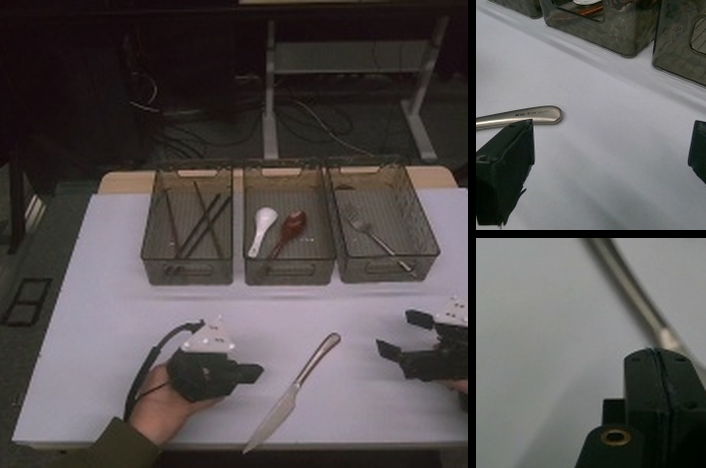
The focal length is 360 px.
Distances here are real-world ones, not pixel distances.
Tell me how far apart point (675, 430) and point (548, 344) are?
96 millimetres

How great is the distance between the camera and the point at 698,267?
0.667 ft

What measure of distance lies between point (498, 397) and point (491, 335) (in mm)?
31

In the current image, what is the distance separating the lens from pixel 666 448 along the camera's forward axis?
7.8cm

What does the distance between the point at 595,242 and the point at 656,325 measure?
62 mm

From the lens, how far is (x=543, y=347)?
0.162 metres

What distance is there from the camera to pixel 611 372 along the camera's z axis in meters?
0.159

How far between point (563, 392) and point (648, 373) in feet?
0.208

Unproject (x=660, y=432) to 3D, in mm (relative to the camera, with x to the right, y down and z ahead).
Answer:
(15, 17, 78)

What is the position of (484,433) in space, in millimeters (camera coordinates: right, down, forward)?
(-39, 30, 138)

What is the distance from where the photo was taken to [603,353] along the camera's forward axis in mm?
164

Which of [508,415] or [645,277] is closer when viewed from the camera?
[508,415]

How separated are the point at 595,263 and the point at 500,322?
61 millimetres

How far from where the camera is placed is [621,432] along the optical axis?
73 mm

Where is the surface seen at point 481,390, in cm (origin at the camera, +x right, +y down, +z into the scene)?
(-4.3, 1.5, 14.8)

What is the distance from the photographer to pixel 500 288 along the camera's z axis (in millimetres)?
178

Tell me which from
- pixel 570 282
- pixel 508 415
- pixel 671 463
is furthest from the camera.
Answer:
pixel 570 282

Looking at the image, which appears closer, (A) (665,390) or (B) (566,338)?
(A) (665,390)

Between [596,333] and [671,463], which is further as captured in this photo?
[596,333]

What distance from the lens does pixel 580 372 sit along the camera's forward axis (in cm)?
15.7

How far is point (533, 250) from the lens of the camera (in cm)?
19.5

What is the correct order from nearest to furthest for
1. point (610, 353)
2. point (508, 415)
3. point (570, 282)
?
point (508, 415), point (610, 353), point (570, 282)
